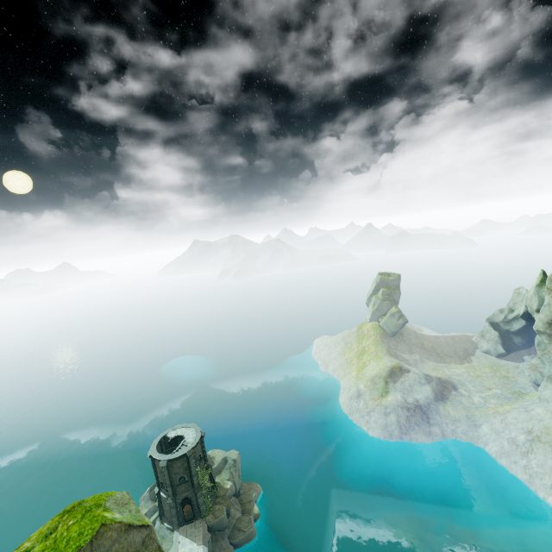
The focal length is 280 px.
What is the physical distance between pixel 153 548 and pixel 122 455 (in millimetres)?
88886

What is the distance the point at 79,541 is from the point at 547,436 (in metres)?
62.5

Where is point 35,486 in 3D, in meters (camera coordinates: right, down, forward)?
(-57.17, 49.98, 65.69)

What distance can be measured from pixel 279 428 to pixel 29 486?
61.1 metres

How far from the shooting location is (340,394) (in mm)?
68812

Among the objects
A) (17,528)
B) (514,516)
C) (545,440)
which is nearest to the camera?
(514,516)

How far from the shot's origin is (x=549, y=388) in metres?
47.9

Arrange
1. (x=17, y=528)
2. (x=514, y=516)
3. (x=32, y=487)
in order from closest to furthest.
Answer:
(x=514, y=516)
(x=17, y=528)
(x=32, y=487)

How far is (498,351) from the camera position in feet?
218

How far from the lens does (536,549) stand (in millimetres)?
35688

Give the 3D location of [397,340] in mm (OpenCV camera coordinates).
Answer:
(33533, 17781, 76375)

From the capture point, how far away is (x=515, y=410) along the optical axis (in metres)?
49.1

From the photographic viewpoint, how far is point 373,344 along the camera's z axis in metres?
75.1

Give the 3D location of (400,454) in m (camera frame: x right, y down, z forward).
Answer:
(22.79, 32.73, 50.47)

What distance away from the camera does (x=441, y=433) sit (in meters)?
52.0

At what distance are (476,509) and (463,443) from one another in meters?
11.0

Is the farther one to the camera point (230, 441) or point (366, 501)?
point (230, 441)

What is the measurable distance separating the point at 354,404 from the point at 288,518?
24279mm

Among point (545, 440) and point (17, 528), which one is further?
point (17, 528)

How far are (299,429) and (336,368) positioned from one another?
68.4 ft

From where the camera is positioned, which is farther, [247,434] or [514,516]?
[247,434]

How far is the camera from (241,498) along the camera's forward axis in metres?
43.8

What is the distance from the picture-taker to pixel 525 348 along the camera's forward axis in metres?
65.4
